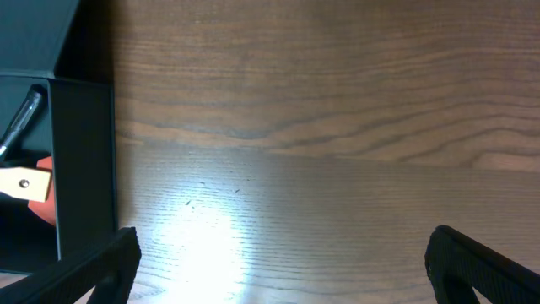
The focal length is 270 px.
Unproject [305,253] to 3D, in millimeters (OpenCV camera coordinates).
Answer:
(44, 120, 319)

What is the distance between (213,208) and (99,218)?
0.404 feet

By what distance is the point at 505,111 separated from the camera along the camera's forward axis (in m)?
0.28

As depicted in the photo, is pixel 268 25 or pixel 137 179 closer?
pixel 268 25

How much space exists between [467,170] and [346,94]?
0.15 meters

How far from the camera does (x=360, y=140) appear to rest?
29.5cm

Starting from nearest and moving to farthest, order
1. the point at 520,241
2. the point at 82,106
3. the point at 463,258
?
the point at 463,258, the point at 82,106, the point at 520,241

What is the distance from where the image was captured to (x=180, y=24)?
0.950 feet

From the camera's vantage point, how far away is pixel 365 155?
29.7cm

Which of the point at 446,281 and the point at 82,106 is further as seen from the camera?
the point at 82,106

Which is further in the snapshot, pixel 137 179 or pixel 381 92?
pixel 137 179

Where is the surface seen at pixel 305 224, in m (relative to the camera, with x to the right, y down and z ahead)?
(0.044, 0.084, 0.313)

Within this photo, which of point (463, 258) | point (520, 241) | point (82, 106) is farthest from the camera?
point (520, 241)

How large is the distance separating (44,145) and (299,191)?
0.999 ft

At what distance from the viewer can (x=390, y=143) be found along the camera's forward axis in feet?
0.96

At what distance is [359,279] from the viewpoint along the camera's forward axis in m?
0.32

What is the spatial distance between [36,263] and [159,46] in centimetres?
25.3

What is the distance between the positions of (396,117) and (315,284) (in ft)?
0.69

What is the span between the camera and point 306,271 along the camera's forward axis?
12.66 inches

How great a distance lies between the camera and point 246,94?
11.65 inches

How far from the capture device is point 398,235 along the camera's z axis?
307mm

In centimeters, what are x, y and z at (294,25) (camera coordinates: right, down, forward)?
(2.8, -12.9, 28.1)

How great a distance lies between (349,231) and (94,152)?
0.29 m
